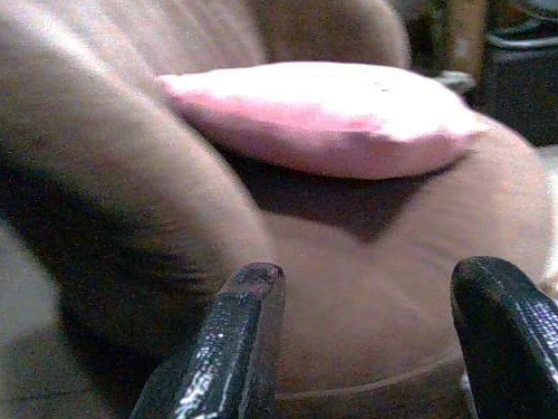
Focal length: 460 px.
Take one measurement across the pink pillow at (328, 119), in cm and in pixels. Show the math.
True size: about 42.0 cm
Edges: (178, 112), (480, 127)
Size in the image = sqrt((480 - 178)^2 + (127 - 112)^2) = 302 px
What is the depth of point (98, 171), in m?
0.329
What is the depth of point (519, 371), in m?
0.069
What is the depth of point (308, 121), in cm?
52.5
